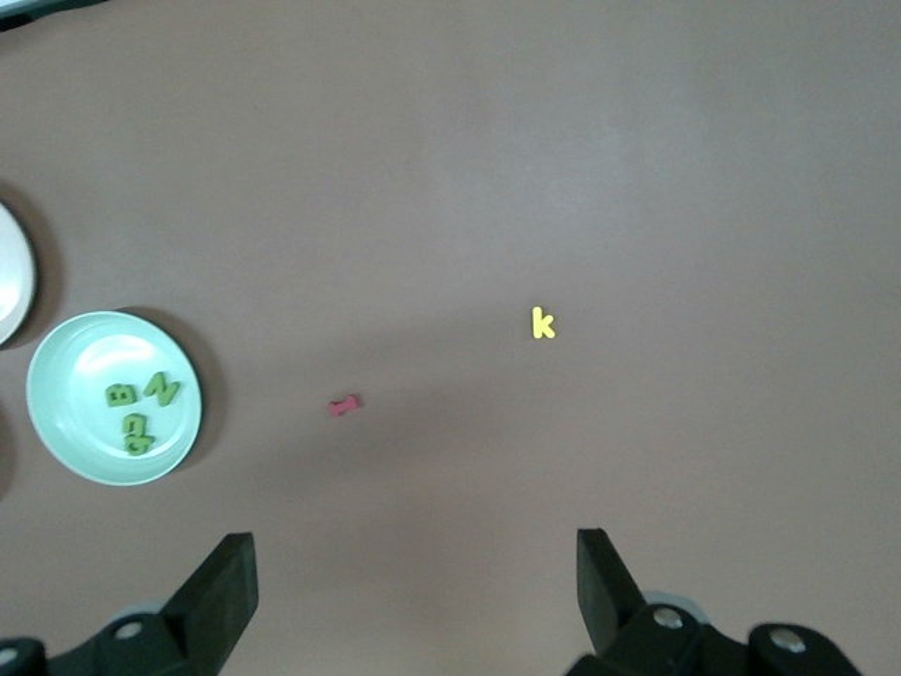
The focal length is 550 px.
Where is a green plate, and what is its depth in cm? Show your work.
Pixel: (114, 387)
Edges: (50, 334), (178, 462)
Size in the image = sqrt((178 - 50)**2 + (462 - 334)**2) = 181 px
True size ~ 19.8 cm
Distance = focal length * true size / size in the image = 550 * 19.8 / 181 = 60.2 cm
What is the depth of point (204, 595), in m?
0.117
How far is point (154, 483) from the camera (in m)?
0.637
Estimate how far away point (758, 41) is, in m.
0.523
